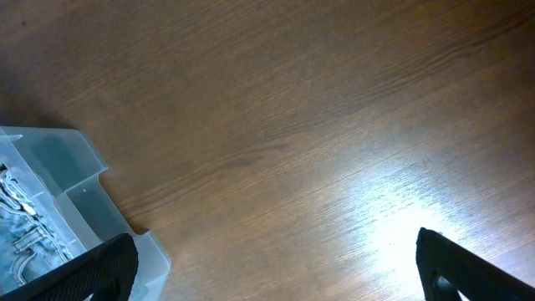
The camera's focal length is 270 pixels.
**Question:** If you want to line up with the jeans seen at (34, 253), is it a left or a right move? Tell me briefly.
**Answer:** The jeans seen at (34, 253) is positioned to the gripper's left.

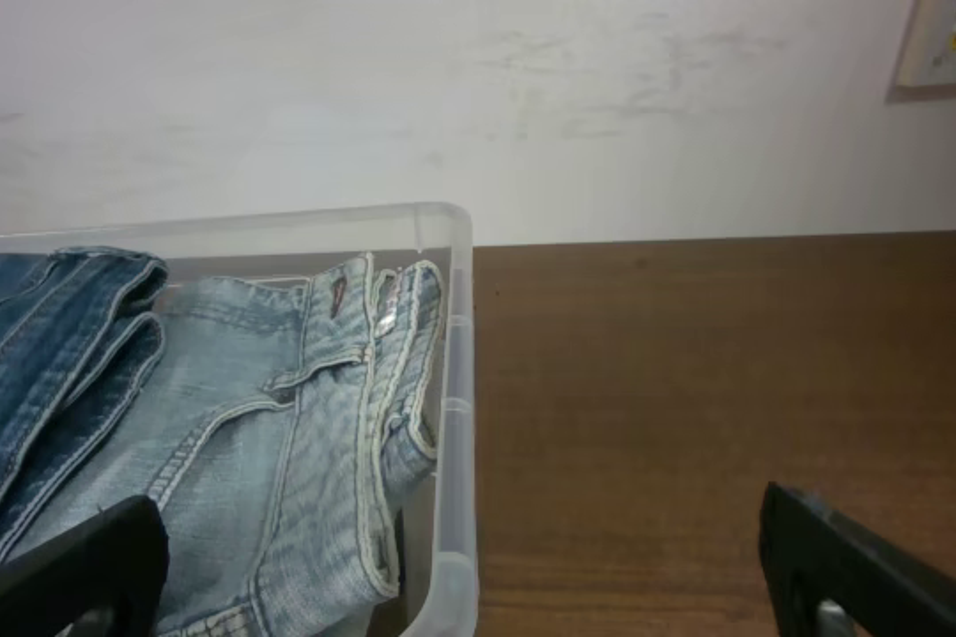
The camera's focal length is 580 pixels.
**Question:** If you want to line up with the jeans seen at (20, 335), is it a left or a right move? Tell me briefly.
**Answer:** The jeans seen at (20, 335) is positioned to the gripper's left.

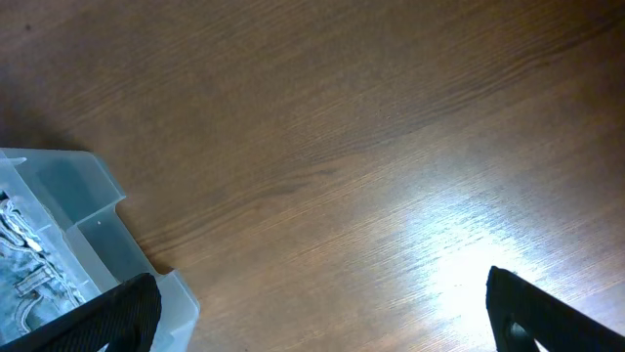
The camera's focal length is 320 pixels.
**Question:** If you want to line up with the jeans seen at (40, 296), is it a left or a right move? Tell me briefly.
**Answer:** The jeans seen at (40, 296) is positioned to the gripper's left.

